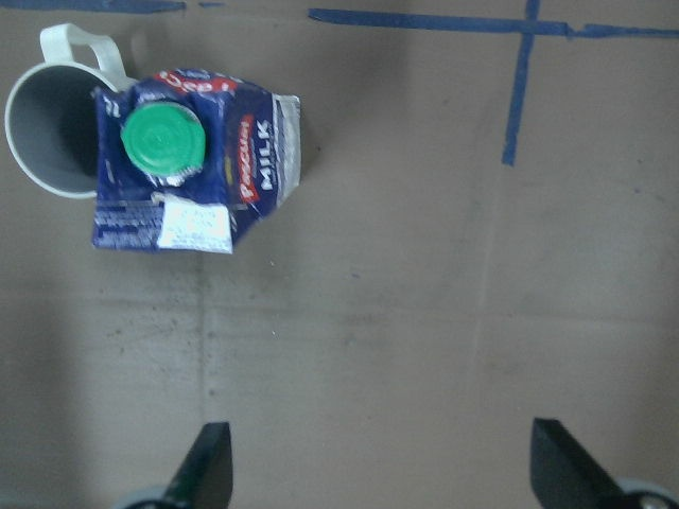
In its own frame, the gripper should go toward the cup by 0.214 meters left and 0.134 meters up.
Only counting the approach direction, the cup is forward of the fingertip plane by 0.189 meters.
